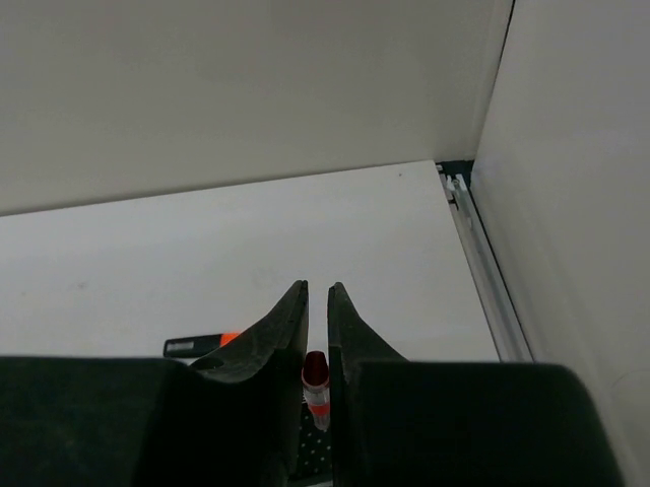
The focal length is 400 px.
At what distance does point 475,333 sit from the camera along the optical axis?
46.9cm

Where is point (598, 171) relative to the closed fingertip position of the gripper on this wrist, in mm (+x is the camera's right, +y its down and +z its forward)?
(223, -76, 175)

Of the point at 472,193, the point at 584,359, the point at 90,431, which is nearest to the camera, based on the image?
the point at 90,431

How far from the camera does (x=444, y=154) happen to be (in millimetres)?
610

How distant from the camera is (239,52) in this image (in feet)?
1.41

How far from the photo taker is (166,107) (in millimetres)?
481

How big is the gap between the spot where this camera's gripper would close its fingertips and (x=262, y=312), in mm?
370

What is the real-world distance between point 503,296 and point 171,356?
0.43 m

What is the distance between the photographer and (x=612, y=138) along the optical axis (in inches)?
11.83

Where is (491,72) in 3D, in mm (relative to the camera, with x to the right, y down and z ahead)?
(193, -206, 485)

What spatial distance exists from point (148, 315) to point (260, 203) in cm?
21.6

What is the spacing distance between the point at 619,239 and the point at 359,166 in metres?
0.37

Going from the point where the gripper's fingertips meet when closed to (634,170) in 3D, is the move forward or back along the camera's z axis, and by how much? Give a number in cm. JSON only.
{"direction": "forward", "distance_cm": 13.5}

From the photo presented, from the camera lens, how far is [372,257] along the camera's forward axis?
53.4 cm

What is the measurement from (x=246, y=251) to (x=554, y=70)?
413 mm

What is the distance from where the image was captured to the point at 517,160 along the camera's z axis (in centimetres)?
46.6

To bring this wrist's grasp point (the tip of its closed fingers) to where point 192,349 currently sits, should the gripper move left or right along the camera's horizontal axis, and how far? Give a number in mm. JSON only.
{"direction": "left", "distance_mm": 161}

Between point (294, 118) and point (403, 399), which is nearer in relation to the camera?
point (403, 399)

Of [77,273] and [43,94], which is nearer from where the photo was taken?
[43,94]

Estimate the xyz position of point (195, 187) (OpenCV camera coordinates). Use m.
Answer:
(-0.213, -0.082, 0.612)

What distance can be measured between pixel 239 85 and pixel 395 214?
26.6 centimetres

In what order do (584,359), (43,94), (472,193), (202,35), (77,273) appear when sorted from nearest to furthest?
(584,359) < (202,35) < (43,94) < (77,273) < (472,193)

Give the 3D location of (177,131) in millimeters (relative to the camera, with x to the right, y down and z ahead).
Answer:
(-203, -142, 514)

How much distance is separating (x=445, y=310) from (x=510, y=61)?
0.977 feet

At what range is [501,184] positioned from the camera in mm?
525

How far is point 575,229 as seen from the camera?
37.0 centimetres
